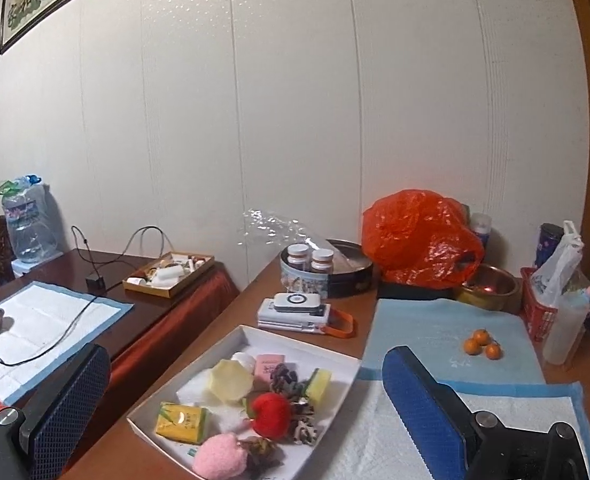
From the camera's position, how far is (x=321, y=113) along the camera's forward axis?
932 mm

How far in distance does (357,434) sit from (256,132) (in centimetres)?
88.7

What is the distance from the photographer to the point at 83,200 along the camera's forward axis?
1326mm

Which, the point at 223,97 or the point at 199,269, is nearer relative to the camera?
the point at 223,97

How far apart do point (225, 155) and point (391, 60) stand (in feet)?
2.031

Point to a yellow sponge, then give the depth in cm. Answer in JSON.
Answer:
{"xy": [319, 382], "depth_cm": 47.2}

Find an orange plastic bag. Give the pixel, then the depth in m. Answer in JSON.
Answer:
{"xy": [420, 236], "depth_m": 0.736}

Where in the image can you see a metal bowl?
(490, 287)

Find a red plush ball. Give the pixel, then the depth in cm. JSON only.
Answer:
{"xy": [270, 413], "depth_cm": 39.2}

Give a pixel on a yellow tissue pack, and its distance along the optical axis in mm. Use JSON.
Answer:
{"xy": [181, 421], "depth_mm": 391}

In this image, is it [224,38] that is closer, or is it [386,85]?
[386,85]

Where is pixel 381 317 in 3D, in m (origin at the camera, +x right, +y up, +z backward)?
(0.201, -0.171, -0.719)

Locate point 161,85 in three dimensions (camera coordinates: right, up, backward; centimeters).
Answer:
(-46.5, 57.3, -103.7)

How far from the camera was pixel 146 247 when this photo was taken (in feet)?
4.234

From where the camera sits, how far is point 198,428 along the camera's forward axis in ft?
1.268

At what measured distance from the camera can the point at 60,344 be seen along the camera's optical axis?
0.666 m

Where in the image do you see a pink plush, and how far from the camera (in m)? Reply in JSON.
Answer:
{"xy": [220, 455], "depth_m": 0.328}

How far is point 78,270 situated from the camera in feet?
3.697

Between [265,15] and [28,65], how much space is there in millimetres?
1428

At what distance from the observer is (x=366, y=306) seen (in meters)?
0.765

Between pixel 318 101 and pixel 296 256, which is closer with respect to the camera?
pixel 296 256

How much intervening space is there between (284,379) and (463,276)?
1.574 ft

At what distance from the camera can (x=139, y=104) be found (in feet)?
3.564
